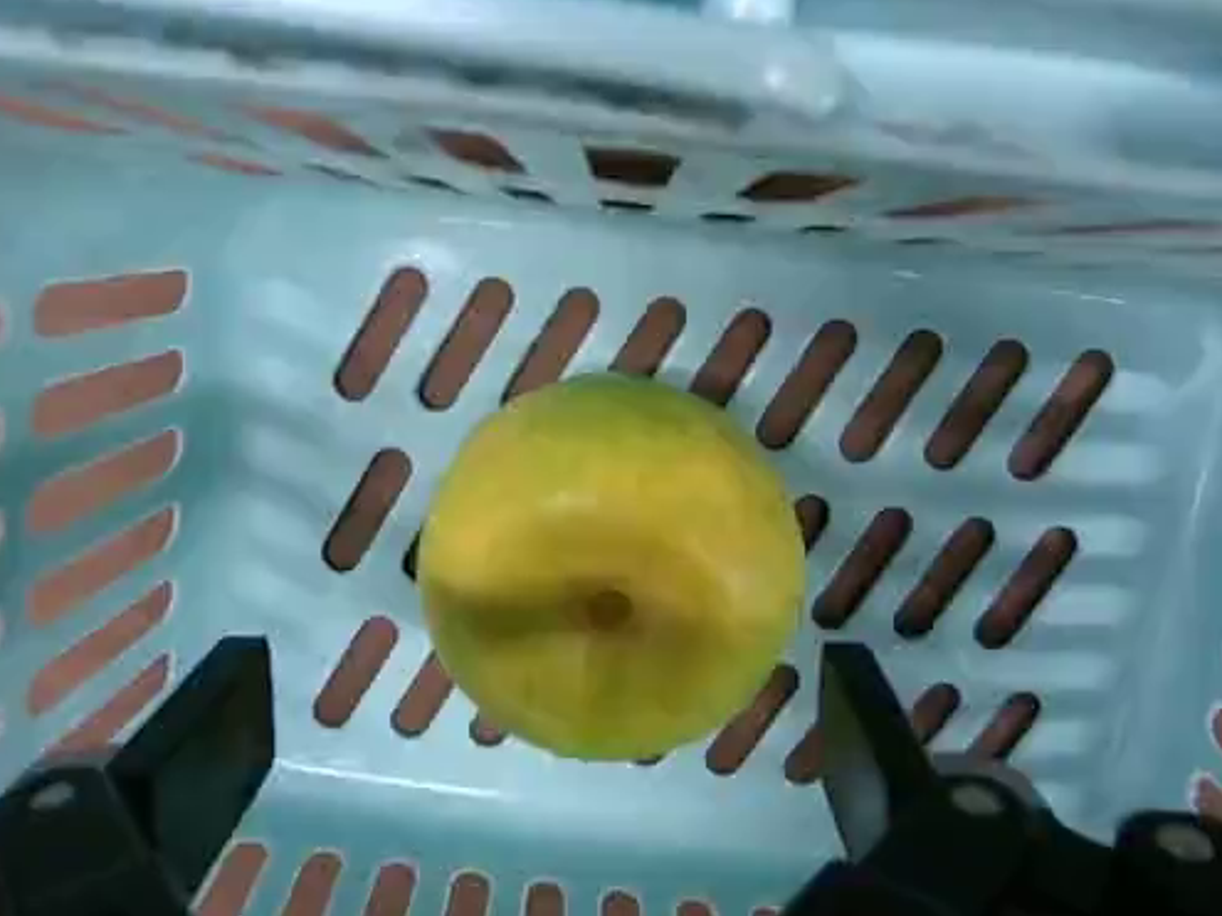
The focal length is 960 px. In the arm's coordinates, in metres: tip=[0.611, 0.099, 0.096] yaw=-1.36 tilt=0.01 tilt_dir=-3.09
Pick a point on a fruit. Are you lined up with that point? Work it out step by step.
Fruit: at (611, 569)
Spot straight below the gripper: (560, 596)
Offset right in the image ≈ 0.009 m
Offset up in the image ≈ 0.006 m
Image right, in the arm's axes = (cos(yaw), sin(yaw)) = (cos(-1.36), sin(-1.36)) = (0.209, -0.978)
Image up, in the arm's axes = (-sin(yaw), cos(yaw)) = (0.978, 0.209)
Move = offset right × image right + offset up × image up = 0.009 × (0.209, -0.978) + 0.006 × (0.978, 0.209) = (0.008, -0.008) m
Goal = tip + move = (0.611, 0.099) + (0.008, -0.008) = (0.619, 0.091) m
Length of the move = √(0.008² + (-0.008)²) = 0.011 m
Lined up (within 0.02 m)? 0.011 < 0.02, so yes
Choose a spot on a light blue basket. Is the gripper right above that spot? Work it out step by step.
Light blue basket: at (238, 67)
Spot straight below the gripper: (560, 596)
Offset right in the image ≈ -0.020 m
Offset up in the image ≈ 0.084 m
Image right, in the arm's axes = (cos(yaw), sin(yaw)) = (cos(-1.36), sin(-1.36)) = (0.209, -0.978)
Image up, in the arm's axes = (-sin(yaw), cos(yaw)) = (0.978, 0.209)
Move = offset right × image right + offset up × image up = -0.020 × (0.209, -0.978) + 0.084 × (0.978, 0.209) = (0.078, 0.037) m
Goal = tip + move = (0.611, 0.099) + (0.078, 0.037) = (0.689, 0.136) m
Length of the move = √(0.078² + 0.037²) = 0.086 m
Lined up (within 0.02 m)? 0.086 ≥ 0.02, so no
